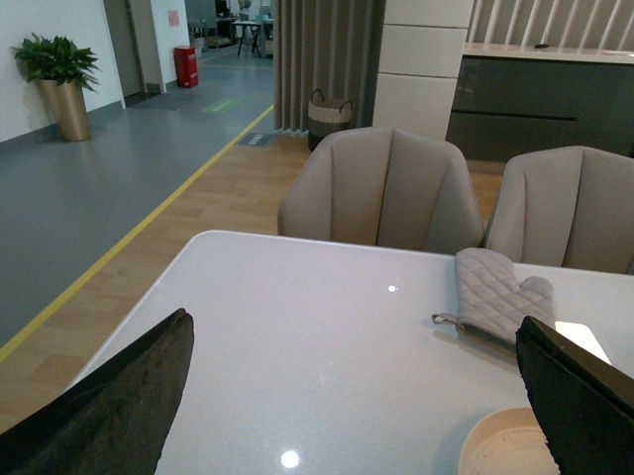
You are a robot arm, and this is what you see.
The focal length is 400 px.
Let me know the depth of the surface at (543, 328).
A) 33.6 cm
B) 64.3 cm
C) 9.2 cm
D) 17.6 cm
C
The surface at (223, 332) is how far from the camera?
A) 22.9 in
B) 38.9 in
A
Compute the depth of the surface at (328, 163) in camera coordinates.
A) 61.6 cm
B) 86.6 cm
B
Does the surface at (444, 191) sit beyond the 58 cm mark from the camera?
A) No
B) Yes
B
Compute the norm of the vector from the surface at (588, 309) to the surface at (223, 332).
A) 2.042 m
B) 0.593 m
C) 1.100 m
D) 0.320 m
B
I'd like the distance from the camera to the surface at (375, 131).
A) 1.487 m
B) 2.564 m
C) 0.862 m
C
